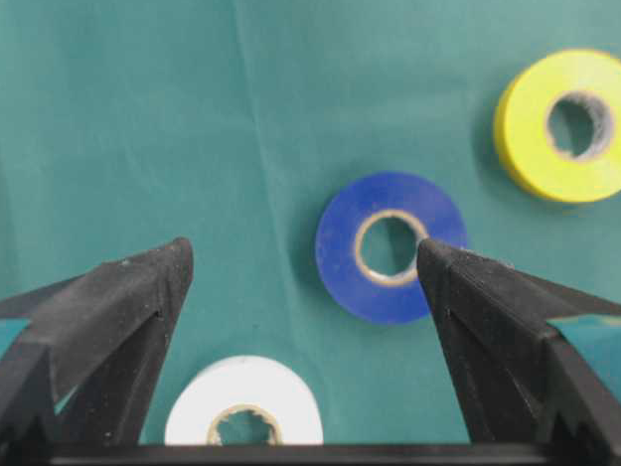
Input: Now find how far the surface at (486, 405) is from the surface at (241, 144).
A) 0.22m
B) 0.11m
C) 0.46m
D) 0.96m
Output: A
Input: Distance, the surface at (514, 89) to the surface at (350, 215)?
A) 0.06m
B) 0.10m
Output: B
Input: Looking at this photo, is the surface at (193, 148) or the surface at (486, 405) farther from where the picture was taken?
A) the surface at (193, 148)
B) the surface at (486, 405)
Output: A
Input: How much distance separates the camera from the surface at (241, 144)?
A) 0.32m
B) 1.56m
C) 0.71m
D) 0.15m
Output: A
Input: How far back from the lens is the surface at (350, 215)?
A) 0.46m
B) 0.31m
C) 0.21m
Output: B
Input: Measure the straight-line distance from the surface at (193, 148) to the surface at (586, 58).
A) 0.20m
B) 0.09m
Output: A
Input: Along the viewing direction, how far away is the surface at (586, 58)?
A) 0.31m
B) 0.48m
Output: A
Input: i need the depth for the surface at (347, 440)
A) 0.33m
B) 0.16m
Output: A
